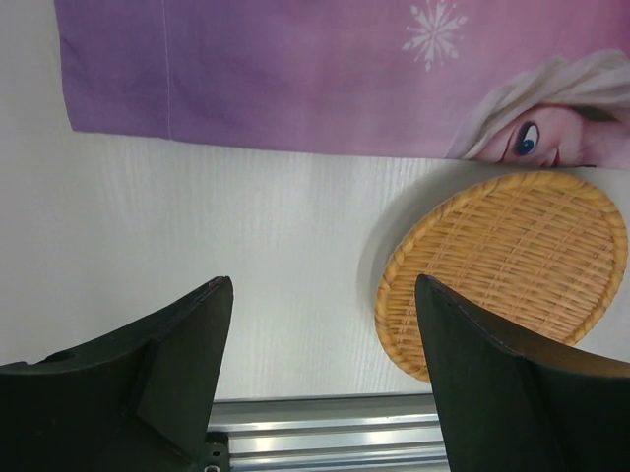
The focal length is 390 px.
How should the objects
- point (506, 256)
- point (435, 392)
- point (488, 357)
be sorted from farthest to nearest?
point (506, 256)
point (435, 392)
point (488, 357)

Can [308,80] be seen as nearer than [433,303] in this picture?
No

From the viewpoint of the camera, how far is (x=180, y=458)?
0.098 m

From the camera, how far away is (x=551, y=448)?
63 mm

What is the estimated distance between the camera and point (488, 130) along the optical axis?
0.221 metres

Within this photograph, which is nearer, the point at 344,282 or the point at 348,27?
the point at 348,27

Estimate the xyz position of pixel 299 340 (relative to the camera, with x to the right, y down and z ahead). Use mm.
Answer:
(-15, 79, 290)

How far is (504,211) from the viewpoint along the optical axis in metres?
0.242

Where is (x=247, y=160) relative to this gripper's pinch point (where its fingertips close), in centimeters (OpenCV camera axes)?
(-4.2, -6.2, 7.0)

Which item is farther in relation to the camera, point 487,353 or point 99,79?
point 99,79

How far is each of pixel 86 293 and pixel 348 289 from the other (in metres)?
0.175

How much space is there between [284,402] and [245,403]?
0.033 m

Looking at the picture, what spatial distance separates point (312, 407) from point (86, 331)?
18.7 cm

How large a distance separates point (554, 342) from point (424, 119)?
160mm

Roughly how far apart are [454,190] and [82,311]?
258 millimetres

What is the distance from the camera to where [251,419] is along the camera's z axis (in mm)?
325

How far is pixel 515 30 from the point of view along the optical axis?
201mm

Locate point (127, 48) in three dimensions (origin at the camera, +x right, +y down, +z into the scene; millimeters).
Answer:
(-93, -91, 184)

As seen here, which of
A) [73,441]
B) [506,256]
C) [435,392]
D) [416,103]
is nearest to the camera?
[73,441]

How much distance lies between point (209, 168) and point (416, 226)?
0.126m

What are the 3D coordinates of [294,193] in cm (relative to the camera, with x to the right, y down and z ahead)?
(-1.5, -2.6, 23.2)

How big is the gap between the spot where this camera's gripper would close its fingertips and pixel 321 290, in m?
0.122

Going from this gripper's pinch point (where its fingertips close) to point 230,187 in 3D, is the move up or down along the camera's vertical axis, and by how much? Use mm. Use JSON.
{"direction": "up", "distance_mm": 48}

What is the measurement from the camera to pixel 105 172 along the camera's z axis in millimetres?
214

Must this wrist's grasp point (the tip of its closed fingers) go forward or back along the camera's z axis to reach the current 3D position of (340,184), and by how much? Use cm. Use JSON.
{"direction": "forward", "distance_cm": 8.4}

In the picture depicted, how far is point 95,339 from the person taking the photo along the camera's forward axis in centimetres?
8.8

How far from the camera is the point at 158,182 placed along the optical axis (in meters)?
0.219
